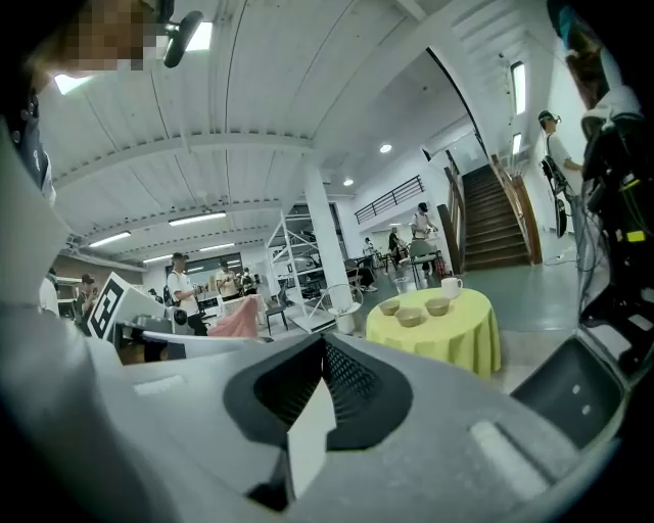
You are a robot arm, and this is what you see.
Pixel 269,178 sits 9 feet from the camera.
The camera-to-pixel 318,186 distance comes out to 8 feet.
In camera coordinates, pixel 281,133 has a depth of 6 feet.
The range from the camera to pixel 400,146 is 18 feet.
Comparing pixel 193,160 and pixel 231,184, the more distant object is pixel 231,184.
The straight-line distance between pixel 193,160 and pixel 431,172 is 14 feet.
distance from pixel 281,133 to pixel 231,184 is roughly 5 feet
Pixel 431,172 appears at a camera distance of 9 feet.
